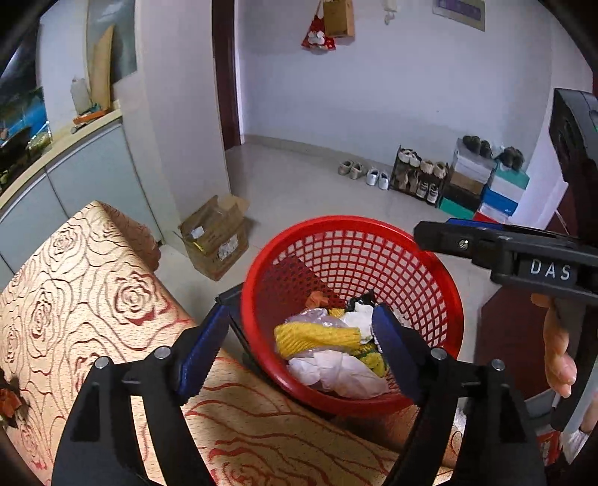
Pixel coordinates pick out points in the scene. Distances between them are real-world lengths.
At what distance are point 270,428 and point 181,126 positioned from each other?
0.891 m

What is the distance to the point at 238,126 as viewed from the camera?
203.0cm

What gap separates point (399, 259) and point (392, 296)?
5.9 centimetres

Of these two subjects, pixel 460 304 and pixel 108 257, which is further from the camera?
pixel 108 257

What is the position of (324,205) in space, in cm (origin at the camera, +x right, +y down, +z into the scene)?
(16.0, -26.7, 140.0)

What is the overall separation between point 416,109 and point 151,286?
5.837ft

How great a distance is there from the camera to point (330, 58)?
127.8 cm

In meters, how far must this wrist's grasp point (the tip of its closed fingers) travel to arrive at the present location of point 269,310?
0.093

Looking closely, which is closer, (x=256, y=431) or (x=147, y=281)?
(x=256, y=431)

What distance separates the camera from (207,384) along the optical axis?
0.126 metres

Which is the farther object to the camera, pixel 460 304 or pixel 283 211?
pixel 283 211

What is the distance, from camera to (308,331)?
201mm

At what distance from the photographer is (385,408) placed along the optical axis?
0.119 m

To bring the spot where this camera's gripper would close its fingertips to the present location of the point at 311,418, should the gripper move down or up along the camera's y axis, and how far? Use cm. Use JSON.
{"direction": "down", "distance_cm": 7.1}

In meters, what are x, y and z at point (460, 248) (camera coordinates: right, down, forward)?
(0.088, 0.000, 0.103)

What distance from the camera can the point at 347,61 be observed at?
1.246m

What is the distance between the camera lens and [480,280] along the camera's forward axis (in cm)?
100.8

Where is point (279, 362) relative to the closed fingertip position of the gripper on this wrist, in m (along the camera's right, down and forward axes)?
(-0.014, 0.044, 0.015)

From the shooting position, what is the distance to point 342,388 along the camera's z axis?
184mm

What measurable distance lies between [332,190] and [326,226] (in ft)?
4.382

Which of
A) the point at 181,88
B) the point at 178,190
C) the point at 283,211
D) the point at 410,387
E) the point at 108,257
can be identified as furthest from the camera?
the point at 283,211

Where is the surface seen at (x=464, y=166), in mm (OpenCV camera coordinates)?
(1102, -548, 1176)

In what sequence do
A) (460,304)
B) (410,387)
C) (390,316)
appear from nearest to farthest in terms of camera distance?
(410,387) < (390,316) < (460,304)

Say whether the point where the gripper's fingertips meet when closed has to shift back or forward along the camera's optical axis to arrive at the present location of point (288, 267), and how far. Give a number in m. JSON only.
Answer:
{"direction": "forward", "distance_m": 0.117}

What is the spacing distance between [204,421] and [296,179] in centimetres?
162.9

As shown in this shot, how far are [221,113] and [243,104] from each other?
264 mm

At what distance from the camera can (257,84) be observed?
1.682 meters
